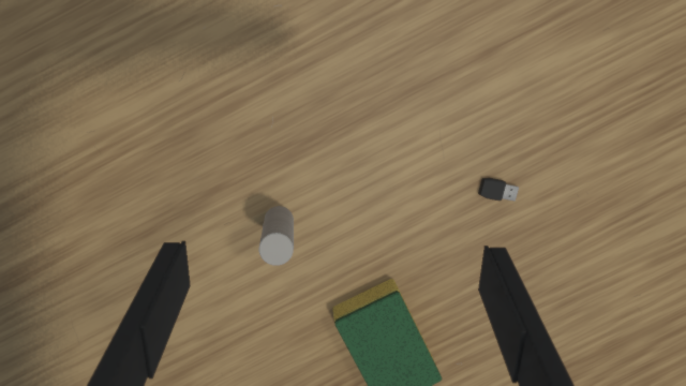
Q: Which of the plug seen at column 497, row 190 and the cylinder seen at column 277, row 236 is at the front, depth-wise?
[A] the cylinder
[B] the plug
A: [A] the cylinder
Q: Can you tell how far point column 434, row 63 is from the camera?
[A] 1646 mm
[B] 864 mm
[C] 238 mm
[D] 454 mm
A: [D] 454 mm
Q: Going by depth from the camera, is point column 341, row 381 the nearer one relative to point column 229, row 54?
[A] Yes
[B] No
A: [B] No
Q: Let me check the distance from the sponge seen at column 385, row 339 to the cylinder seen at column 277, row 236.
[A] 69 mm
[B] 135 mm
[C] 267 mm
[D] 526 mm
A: [B] 135 mm
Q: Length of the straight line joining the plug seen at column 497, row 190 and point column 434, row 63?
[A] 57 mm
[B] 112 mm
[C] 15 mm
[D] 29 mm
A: [B] 112 mm
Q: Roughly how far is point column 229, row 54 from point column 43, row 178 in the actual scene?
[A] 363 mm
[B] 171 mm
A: [B] 171 mm
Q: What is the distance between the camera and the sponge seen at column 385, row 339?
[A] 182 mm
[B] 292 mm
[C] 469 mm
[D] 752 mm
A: [C] 469 mm
